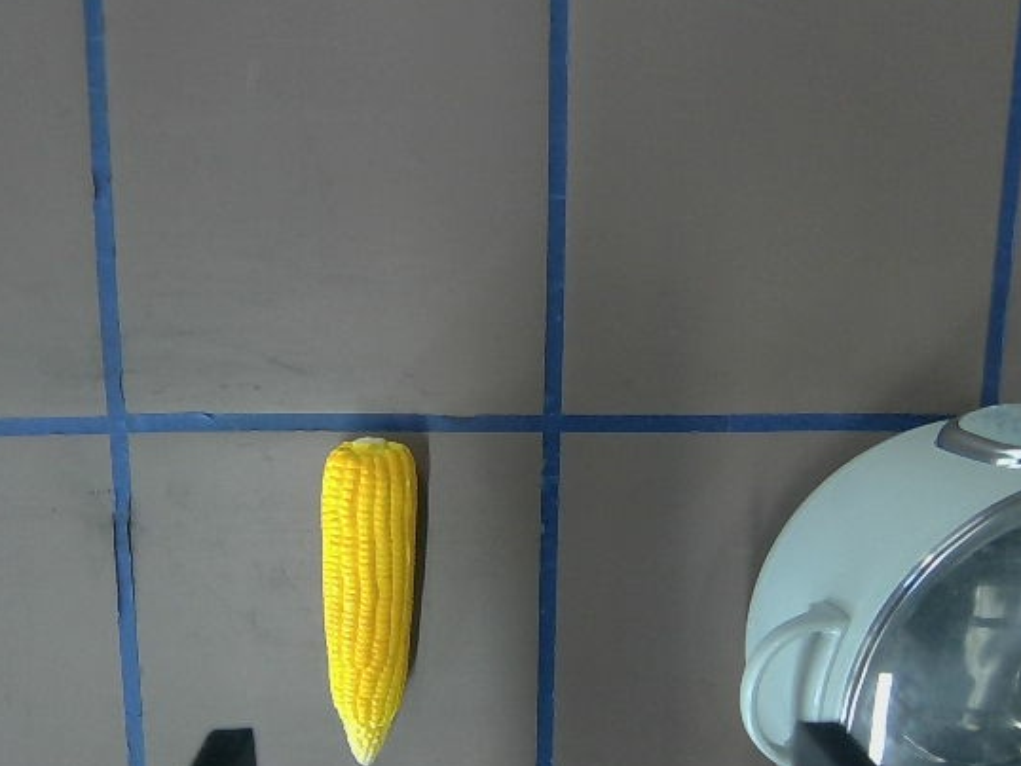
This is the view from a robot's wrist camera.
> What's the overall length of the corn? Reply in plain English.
7.2 inches or so.
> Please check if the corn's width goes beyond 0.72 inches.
yes
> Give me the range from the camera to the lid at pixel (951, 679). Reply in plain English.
Somewhere near 17.7 inches.
